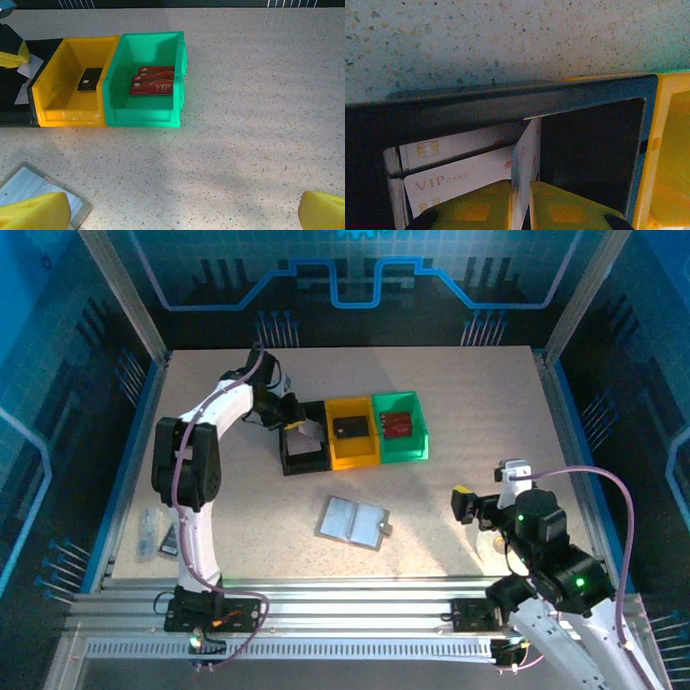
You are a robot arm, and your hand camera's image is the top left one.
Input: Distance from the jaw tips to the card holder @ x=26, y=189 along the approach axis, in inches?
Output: About 7in, forward only.
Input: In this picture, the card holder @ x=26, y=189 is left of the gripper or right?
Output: For the card holder @ x=26, y=189, it's left.
